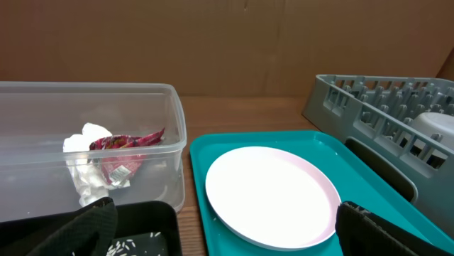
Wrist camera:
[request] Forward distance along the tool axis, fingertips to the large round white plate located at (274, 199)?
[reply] Approximately 17 cm.
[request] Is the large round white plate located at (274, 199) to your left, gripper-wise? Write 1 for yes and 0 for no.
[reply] 0
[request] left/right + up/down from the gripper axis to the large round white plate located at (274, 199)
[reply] 7 cm to the right; 16 cm down.
